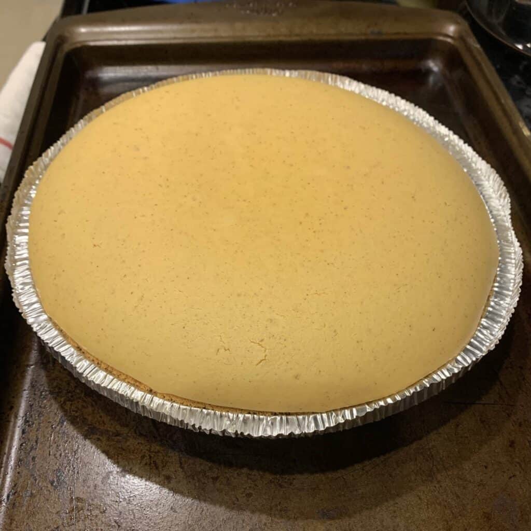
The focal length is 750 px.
Prompt: distance from camera to the spot at column 333, row 339? I need it in cm. Leave out the unit.
Response: 31.3

Prompt: Please estimate how far the pie at column 262, row 246 lies from the shiny foil at column 277, row 421. I need it in cm. Leave out the unit.
Response: 7.5

Prompt: Taking depth into account, what's the distance between the spot at column 478, row 224 and the spot at column 333, row 339? I need it in cm. Leave out the unit.
Response: 9.8

Prompt: The spot at column 281, row 221 is how far from the spot at column 452, row 224? I need it in cm. Leave out the unit.
Response: 8.0

Prompt: In this image, is the pie over 50 centimeters away from the camera?
Response: Nope

Prompt: Say the depth of the shiny foil. I need it in cm. Leave out the unit.
Response: 31.7

